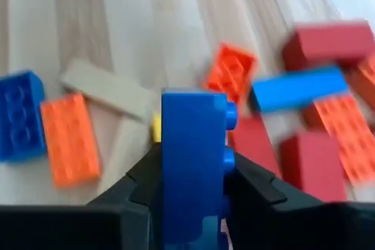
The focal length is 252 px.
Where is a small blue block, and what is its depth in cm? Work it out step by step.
Position in the image: (195, 153)
Edges: (162, 170), (224, 170)
Apparent size = 224 − 162 = 62 px
Actual size ≈ 1.9 cm
Depth = focal length × actual size / apparent size = 252 × 1.9 / 62 = 7.7 cm
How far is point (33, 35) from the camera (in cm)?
22.5
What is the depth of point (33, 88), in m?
0.188
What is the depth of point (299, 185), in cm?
16.7
